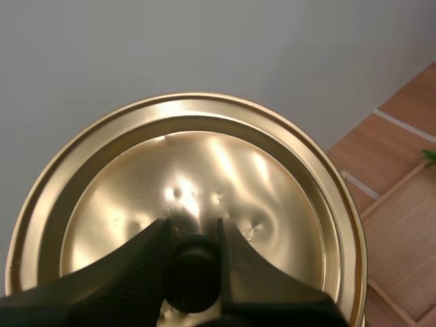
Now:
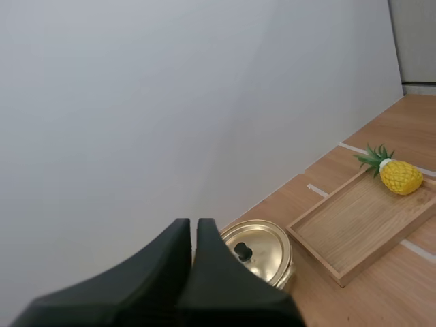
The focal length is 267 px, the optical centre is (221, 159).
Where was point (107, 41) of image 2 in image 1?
out of view
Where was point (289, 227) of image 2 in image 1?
hidden
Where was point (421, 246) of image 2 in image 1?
out of view
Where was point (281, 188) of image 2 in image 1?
hidden
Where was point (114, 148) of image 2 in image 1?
hidden
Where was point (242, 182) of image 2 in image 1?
hidden
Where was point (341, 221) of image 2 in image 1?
[399, 235]
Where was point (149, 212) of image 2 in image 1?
hidden
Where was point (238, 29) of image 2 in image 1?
out of view
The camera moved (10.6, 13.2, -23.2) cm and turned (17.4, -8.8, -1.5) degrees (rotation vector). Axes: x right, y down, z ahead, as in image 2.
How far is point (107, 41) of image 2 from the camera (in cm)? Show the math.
In image 1: out of view, so can't triangulate
Estimated depth: about 47.1 cm
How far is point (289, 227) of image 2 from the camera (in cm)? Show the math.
In image 1: hidden, so can't triangulate
Estimated depth: about 62.1 cm
